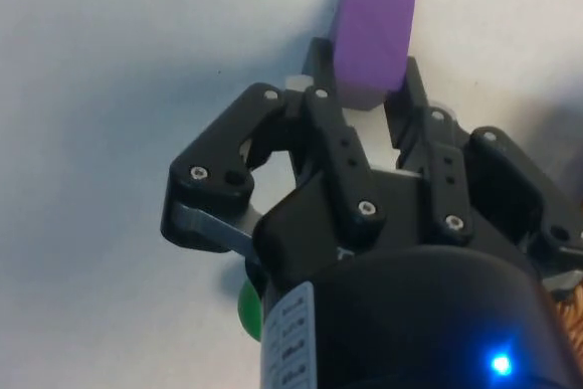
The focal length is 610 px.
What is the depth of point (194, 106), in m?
0.277
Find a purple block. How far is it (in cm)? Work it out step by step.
Position in the image: (371, 38)
Edge pixels: (331, 38), (407, 50)
Span in pixels = √((407 - 331)² + (50 - 38)²) = 77 px
Actual span ≈ 3.0 cm
Depth = focal length × actual span / span in pixels = 610 × 3.0 / 77 = 23.8 cm
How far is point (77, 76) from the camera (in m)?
0.267
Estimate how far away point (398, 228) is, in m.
0.143
